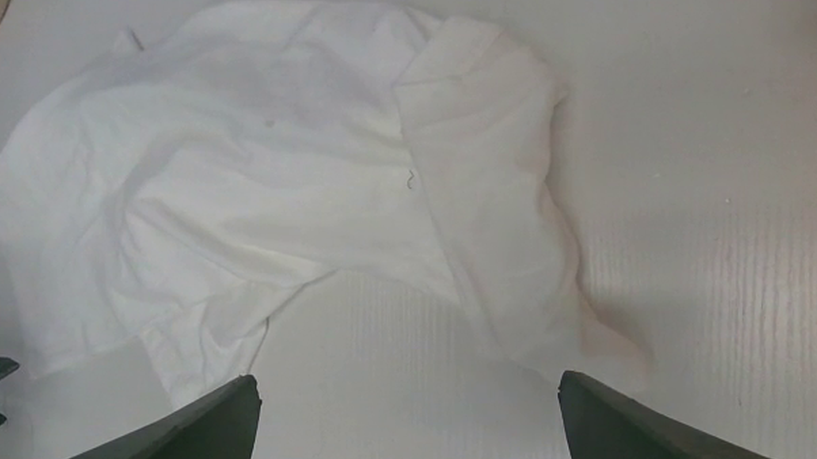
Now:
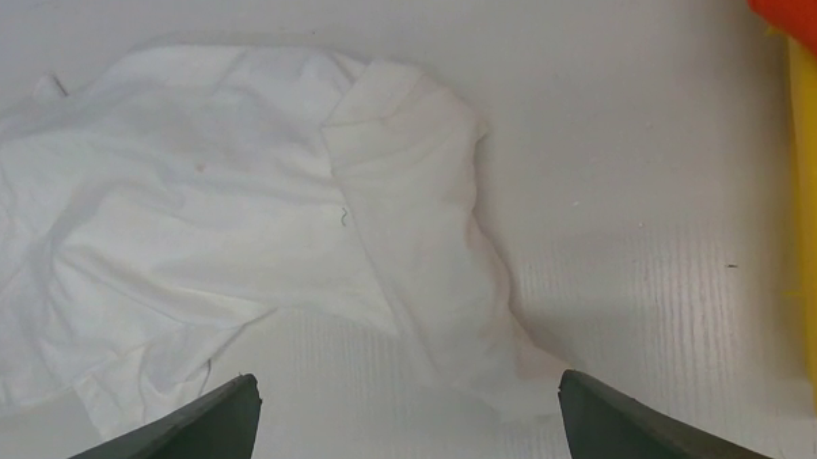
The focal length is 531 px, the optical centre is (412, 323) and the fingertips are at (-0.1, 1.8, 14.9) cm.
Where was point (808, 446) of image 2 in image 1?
out of view
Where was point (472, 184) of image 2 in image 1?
[547, 150]
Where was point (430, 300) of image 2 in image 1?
[495, 269]
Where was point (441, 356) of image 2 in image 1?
[502, 327]
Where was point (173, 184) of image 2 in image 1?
[242, 140]
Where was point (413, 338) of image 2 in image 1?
[474, 307]
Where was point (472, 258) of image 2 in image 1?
[542, 228]
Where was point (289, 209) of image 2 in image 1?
[356, 170]
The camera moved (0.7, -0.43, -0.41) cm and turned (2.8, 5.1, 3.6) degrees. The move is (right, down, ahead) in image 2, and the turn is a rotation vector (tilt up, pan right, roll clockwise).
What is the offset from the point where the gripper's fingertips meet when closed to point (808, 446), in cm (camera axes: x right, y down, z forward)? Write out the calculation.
Match in image 1: out of view, so can't triangulate
Depth ≈ 25.5 cm
Right of the camera ≈ 19.2 cm
Down from the camera ≈ 5.9 cm
From the fingertips = (right, down, depth) − fingertips = (19.2, 5.9, 25.5) − (-0.1, 1.8, 14.9) = (19.3, 4.1, 10.6) cm
Between the fingers? no
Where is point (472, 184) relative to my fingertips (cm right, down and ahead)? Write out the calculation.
Match in image 1: (547, 150)
Lens distortion: small
Without the rotation = (547, 150) rotated by (-2.8, -5.1, -3.6) degrees = (486, 175)
Parallax in x = 486 − 472 = 14 px
Pixels from centre = 486 − 412 = 74 px
Depth = (focal length × move right − pixels from centre × move ahead) ÷ parallax = (531 × 0.7 − 74 × (-0.41)) ÷ 14 = (371.7 − (-30.34)) ÷ 14 = 402.04 ÷ 14 = 28.7 cm
Right of the camera = (x − centre x) × depth ÷ focal length = (472 − 412) × 28.7 ÷ 531 = 3.2 cm
Down from the camera = (y − centre y) × depth ÷ focal length = (184 − 323) × 28.7 ÷ 531 = -7.5 cm
From the fingertips = (right, down, depth) − fingertips = (3.2, -7.5, 28.7) − (-0.1, 1.8, 14.9) = (3.3, -9.3, 13.8) cm
Between the fingers? no
